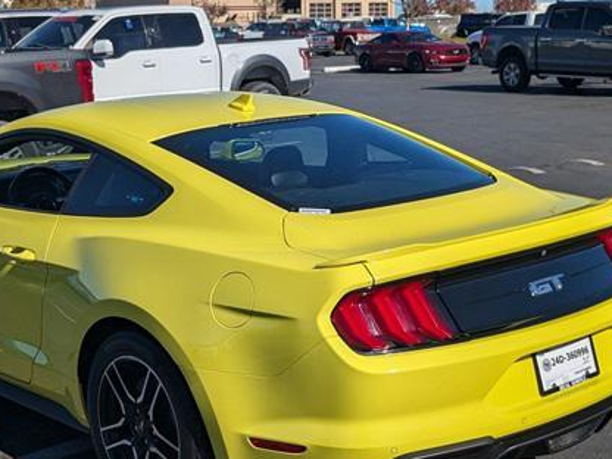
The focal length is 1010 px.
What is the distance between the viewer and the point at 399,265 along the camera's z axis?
3.12 metres

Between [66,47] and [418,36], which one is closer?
[66,47]

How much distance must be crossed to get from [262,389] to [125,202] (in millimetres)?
1078

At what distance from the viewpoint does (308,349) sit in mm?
3075

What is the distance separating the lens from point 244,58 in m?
14.1

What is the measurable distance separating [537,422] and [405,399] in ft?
1.73

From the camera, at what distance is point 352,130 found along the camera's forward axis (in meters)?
4.58

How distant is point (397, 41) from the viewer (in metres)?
33.6

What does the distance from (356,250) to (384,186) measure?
80 centimetres

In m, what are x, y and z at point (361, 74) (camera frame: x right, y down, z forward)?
(1.80, -5.09, 33.38)

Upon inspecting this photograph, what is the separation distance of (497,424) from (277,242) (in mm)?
921

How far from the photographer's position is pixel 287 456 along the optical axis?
317 cm

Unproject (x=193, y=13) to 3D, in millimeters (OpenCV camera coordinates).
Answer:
(-1555, -2974, 13899)

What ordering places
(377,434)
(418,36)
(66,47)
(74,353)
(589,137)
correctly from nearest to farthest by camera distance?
(377,434)
(74,353)
(66,47)
(589,137)
(418,36)

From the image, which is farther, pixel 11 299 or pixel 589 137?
pixel 589 137

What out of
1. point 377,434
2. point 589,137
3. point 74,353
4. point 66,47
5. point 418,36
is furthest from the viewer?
point 418,36

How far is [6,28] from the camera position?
14.8m

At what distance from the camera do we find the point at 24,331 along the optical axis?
413 centimetres

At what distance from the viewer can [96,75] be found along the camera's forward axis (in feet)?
40.7

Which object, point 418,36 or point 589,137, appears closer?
point 589,137

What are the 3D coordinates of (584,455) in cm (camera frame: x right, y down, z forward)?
(118, 96, 434)

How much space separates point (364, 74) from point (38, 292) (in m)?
30.0

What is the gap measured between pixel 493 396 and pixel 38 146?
2.67 meters
